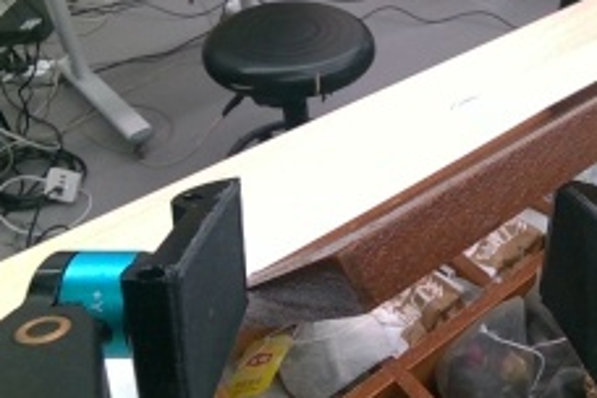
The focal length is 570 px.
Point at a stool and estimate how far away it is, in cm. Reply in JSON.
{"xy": [289, 51], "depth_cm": 98.1}
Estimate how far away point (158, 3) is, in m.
2.133
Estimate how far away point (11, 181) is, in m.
1.385
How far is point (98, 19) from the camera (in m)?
2.043
